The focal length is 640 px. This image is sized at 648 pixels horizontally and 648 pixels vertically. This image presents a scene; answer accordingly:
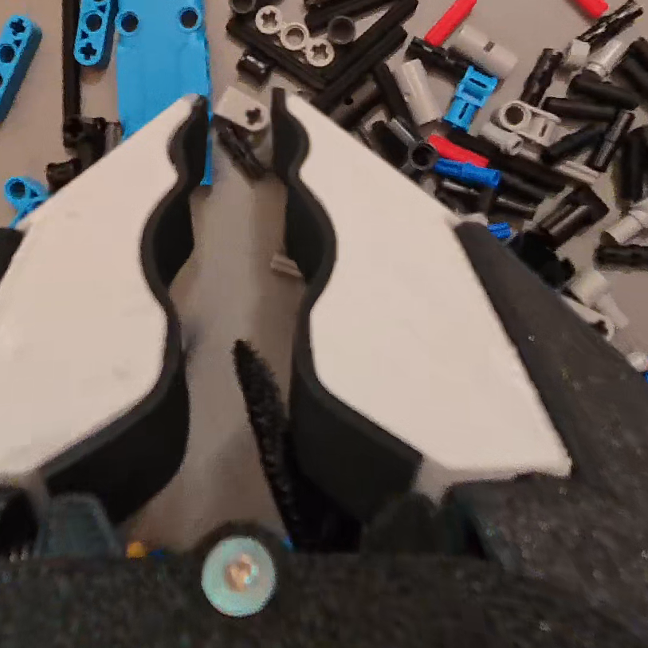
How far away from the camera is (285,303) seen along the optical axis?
17.7cm

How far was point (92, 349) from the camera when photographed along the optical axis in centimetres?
7.6

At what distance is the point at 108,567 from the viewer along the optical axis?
57 millimetres

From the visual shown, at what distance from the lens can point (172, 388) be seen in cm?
7.4

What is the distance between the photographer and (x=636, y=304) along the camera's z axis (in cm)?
17.8

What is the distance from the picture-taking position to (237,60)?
161 mm

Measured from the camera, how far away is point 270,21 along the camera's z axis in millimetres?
158
